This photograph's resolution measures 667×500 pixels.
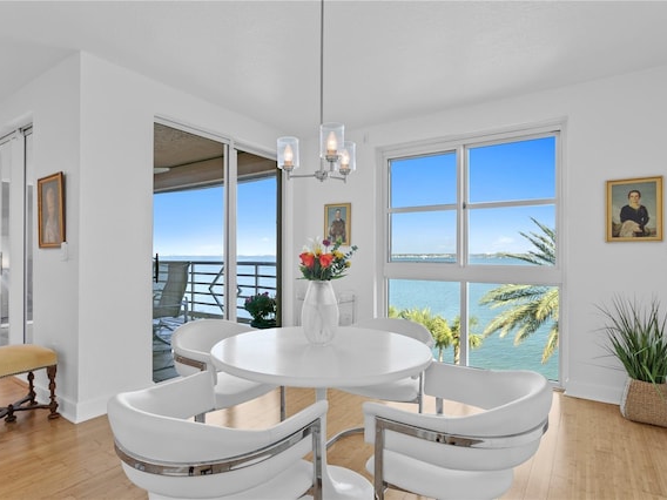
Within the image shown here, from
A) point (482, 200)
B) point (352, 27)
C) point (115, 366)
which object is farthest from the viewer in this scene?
point (482, 200)

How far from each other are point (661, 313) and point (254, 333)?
317 cm

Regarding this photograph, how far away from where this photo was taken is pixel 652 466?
2291 millimetres

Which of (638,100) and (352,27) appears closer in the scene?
(352,27)

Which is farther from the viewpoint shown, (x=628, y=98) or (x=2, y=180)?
(x=2, y=180)

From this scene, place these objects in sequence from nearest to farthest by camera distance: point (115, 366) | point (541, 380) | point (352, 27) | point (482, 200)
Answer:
point (541, 380) < point (352, 27) < point (115, 366) < point (482, 200)

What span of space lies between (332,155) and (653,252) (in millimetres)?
2814

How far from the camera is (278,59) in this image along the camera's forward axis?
299 cm

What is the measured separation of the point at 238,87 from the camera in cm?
354

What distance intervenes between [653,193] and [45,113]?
16.2 ft

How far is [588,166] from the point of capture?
11.2 ft

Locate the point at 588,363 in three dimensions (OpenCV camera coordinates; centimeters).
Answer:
(220, 97, 342)

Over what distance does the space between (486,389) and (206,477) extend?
48.1 inches

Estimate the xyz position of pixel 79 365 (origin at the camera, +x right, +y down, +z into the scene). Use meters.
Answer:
(-1.85, 0.84, 2.88)

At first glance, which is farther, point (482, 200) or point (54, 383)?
point (482, 200)

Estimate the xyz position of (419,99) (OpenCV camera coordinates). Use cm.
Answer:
(82, -143, 376)

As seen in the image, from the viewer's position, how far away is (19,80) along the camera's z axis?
341cm

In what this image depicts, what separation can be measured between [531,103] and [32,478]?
4.56 meters

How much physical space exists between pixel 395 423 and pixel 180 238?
3038 mm

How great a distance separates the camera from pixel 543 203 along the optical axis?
3.79 metres

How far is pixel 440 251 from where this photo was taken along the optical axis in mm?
4297

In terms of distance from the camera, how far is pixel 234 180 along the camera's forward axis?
167 inches

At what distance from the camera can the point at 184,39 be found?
8.92ft
